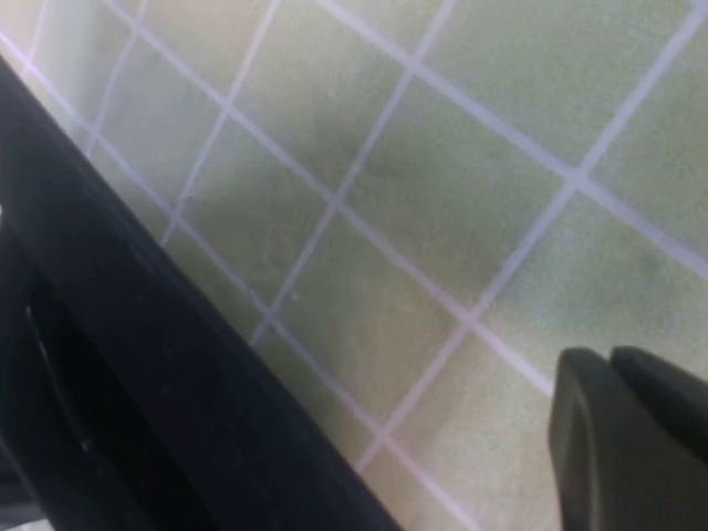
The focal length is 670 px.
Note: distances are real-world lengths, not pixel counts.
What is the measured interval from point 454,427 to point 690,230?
79 mm

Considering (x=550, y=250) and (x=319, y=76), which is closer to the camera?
(x=550, y=250)

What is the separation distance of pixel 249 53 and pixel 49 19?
0.434 ft

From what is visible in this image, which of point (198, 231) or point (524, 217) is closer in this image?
point (524, 217)

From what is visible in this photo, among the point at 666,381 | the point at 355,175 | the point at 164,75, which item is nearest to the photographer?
the point at 666,381

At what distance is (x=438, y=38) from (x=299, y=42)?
0.050 m

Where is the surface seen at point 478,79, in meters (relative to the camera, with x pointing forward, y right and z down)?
(0.185, 0.035, -0.055)

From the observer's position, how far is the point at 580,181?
0.166 metres

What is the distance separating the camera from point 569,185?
167 mm

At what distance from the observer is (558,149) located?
0.554 feet

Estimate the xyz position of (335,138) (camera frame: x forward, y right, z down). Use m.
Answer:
(0.210, -0.005, -0.044)

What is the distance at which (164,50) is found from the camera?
0.255m

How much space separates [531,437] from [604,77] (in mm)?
91

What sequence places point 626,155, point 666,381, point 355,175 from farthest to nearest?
point 355,175, point 626,155, point 666,381

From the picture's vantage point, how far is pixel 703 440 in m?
0.091

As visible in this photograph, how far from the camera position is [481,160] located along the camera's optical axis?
18.1 cm

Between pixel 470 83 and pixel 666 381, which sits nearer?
pixel 666 381

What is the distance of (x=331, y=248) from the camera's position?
0.211 metres

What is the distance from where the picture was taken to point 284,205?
0.222 meters

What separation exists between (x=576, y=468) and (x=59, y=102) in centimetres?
27.3

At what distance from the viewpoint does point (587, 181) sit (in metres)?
0.165

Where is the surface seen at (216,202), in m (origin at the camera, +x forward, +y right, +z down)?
(0.241, -0.049, -0.028)
